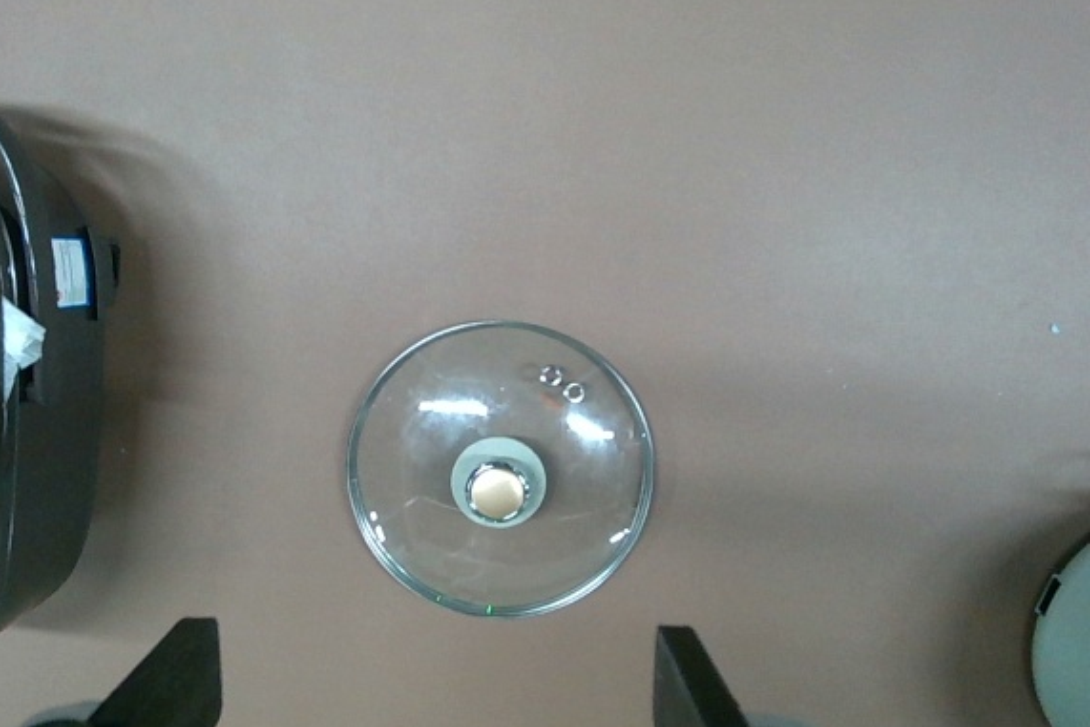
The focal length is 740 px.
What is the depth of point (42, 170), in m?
0.483
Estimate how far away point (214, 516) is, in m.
0.603
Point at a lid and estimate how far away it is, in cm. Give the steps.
Pixel: (503, 445)
Opposite edges: (348, 468), (651, 468)
Span in pixels = 651 - 348 = 303 px
Physical span: about 24.1 cm
Depth = focal length * physical span / span in pixels = 740 * 24.1 / 303 = 58.9 cm
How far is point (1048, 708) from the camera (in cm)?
57.3
